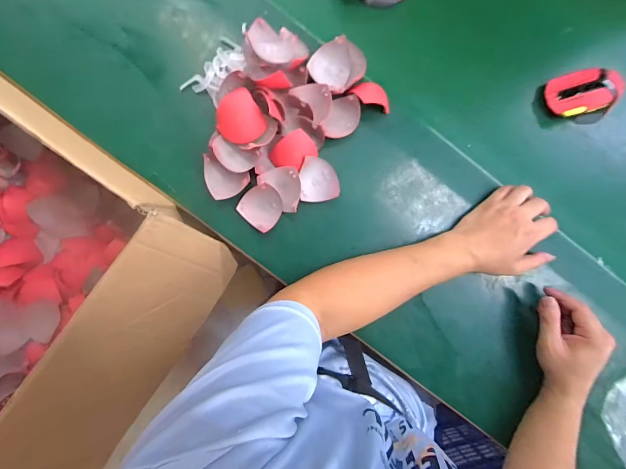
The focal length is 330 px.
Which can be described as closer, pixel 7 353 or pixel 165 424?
pixel 165 424

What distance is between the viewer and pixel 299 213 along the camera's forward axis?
19.25 inches

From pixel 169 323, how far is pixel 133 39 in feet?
1.259

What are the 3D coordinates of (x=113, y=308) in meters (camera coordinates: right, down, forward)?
(-0.227, 0.084, 0.373)

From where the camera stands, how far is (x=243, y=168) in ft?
1.416

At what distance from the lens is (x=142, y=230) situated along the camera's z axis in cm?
35.7

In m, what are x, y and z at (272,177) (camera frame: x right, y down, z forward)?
(-0.054, -0.075, 0.433)

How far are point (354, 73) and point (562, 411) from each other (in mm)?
526

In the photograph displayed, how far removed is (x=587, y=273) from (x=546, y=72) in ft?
1.143

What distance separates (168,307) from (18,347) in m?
0.223

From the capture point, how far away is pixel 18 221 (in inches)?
19.72

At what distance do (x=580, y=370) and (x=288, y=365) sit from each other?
0.381 m

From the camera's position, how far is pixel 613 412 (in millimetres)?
475

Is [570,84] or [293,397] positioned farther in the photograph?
[570,84]

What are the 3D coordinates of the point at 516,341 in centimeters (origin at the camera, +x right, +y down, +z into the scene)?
(29.2, 15.4, 47.1)

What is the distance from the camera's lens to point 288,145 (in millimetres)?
431

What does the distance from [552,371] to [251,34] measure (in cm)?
59.4

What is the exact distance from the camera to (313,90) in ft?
1.427

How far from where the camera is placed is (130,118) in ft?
1.433

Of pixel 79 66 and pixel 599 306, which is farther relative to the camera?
pixel 599 306

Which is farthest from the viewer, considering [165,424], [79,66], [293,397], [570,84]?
[570,84]

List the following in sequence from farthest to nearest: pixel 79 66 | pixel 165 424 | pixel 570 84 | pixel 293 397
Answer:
pixel 570 84
pixel 79 66
pixel 293 397
pixel 165 424

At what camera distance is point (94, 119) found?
43.0cm
